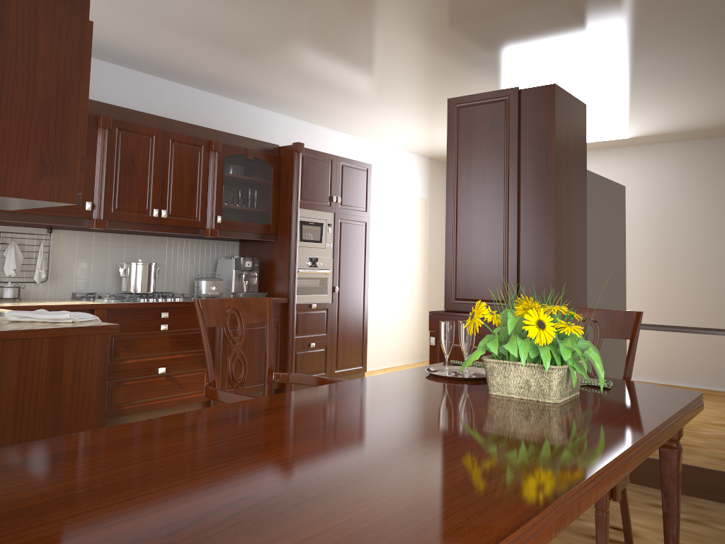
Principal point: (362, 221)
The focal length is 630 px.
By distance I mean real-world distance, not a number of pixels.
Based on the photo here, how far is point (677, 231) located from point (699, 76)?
2.43 meters

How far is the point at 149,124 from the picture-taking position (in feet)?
13.5

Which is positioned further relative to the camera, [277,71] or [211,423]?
[277,71]

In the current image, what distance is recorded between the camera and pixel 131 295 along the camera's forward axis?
4.45m

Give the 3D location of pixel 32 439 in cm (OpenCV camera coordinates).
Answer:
(-112, 74, 213)

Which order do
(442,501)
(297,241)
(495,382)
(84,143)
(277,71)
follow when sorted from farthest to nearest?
(297,241) > (277,71) > (84,143) > (495,382) > (442,501)

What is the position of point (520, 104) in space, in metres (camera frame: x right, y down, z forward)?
(0.98, -0.73, 3.87)

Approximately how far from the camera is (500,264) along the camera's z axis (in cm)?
385

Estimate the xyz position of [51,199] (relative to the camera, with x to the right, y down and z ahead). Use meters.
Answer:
(-1.10, -0.08, 2.22)

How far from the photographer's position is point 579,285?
3978 millimetres

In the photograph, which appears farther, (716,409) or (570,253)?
(716,409)

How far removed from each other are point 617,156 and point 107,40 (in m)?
5.21

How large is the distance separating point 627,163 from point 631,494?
4406mm

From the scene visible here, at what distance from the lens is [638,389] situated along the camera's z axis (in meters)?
1.60

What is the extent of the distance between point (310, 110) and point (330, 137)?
2.39ft

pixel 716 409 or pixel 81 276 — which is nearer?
pixel 81 276

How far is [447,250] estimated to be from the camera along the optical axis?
4083mm

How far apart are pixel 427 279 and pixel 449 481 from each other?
6785 millimetres

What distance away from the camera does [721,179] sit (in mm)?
6128

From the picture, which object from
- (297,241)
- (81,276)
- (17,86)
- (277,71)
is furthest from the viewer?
(297,241)

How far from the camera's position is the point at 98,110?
382cm

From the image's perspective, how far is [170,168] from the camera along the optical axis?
13.8 feet

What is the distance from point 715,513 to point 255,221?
3385 mm
